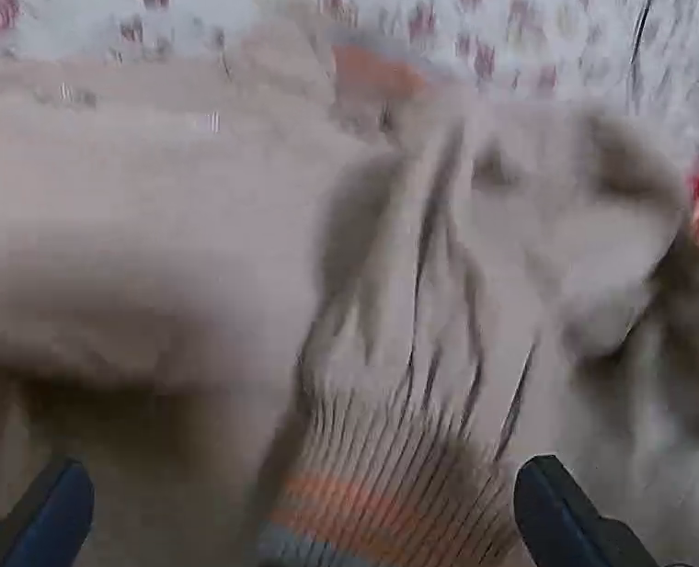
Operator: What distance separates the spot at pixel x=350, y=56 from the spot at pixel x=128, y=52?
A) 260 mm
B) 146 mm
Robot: B
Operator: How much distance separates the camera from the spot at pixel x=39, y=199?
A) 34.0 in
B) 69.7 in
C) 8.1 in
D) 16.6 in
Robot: C
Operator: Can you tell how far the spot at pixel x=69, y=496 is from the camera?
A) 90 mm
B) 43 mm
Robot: A
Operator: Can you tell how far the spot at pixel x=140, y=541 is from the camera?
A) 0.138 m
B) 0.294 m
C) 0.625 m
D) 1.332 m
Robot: A
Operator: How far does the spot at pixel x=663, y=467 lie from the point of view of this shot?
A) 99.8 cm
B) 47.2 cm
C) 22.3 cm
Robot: C
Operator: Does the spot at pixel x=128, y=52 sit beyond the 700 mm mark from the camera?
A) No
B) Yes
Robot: A
